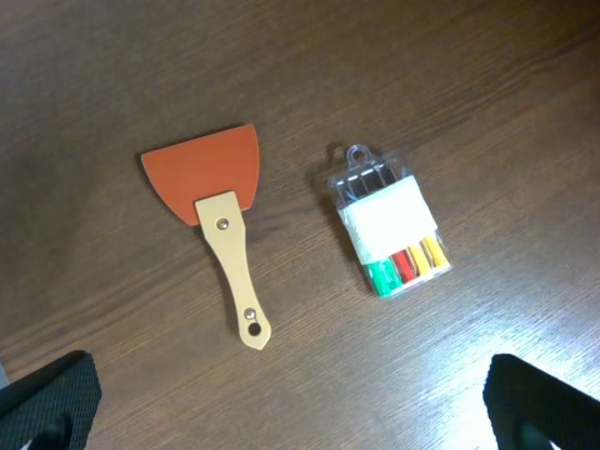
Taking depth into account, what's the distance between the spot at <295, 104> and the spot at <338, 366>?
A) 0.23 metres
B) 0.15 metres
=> A
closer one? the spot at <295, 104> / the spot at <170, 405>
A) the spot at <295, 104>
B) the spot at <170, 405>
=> B
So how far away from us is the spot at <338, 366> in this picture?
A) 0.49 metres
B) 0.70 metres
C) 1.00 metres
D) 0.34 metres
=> D
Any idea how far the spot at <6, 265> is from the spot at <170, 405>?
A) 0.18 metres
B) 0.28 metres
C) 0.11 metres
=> A
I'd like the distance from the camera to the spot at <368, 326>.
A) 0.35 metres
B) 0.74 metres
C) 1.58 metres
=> A
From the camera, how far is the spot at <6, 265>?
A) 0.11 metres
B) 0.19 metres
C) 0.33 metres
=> C
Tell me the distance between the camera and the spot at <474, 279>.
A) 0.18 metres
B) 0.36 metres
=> B
